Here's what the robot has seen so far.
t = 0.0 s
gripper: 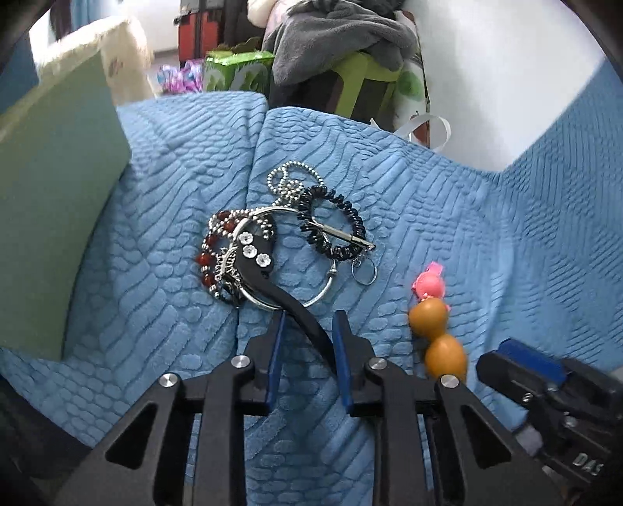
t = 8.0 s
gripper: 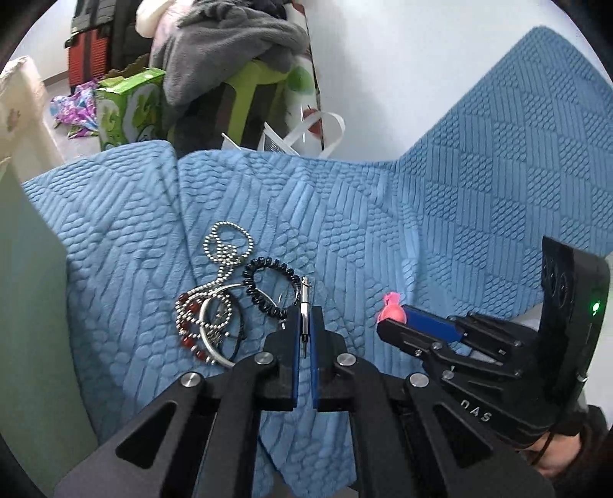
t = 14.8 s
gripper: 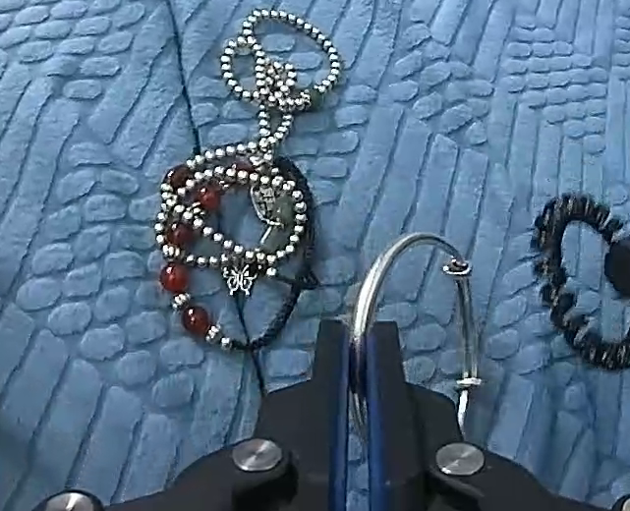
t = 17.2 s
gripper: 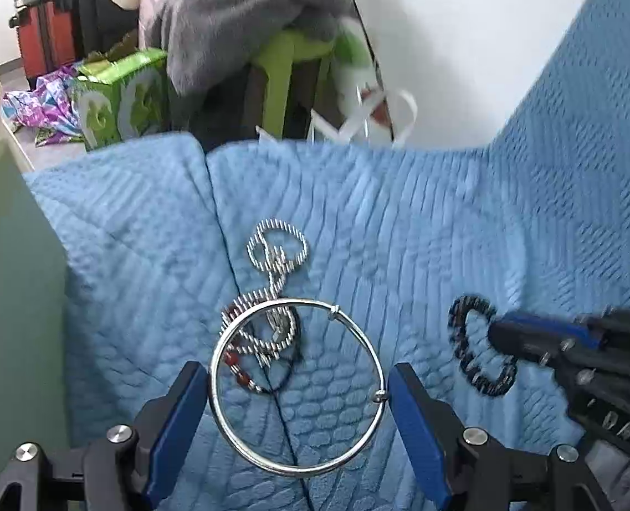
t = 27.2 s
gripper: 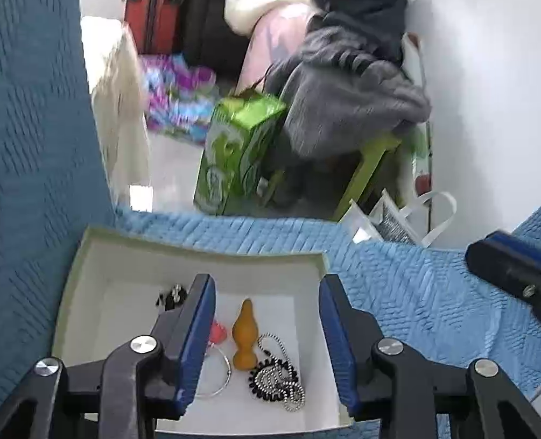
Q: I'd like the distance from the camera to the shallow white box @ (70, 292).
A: 0.237 m.
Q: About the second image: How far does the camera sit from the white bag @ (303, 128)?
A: 0.474 m.
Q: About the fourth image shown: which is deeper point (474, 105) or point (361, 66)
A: Point (361, 66).
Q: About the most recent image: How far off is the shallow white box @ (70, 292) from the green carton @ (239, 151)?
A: 0.569 m.
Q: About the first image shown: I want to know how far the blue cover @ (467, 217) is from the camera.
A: 0.216 m.
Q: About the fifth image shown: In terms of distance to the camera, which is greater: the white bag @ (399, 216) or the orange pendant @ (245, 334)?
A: The white bag.
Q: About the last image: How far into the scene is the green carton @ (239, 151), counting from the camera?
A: 0.754 m.
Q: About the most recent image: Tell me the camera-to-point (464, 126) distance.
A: 0.738 m.
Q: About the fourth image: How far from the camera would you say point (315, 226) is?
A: 0.249 m.
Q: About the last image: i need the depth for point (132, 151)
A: 0.705 m.
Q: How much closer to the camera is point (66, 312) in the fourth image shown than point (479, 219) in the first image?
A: 0.056 m.
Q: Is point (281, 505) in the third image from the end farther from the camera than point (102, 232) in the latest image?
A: No.
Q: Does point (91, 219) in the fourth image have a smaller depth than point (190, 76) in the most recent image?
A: Yes.
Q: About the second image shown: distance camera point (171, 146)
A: 0.207 m.
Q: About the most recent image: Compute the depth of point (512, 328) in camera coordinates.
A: 0.454 m.
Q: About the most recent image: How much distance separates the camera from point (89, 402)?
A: 0.063 m.
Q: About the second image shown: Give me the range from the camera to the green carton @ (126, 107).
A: 0.343 m.
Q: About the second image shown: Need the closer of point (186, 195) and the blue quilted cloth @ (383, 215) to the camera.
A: Point (186, 195).
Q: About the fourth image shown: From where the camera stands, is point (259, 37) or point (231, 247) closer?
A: Point (231, 247).
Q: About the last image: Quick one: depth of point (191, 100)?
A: 1.163 m.
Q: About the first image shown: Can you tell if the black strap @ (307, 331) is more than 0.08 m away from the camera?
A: Yes.
